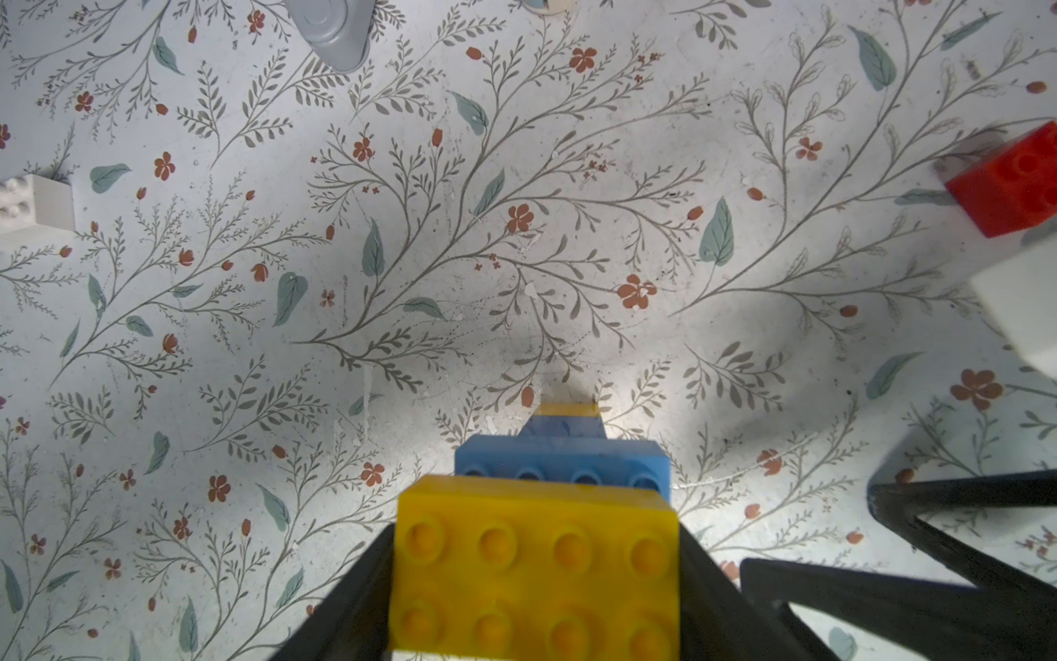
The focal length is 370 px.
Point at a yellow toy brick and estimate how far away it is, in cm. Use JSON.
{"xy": [537, 570], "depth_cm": 7.5}
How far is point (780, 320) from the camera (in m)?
0.19
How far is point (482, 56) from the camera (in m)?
0.22
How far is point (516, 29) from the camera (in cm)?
21.6
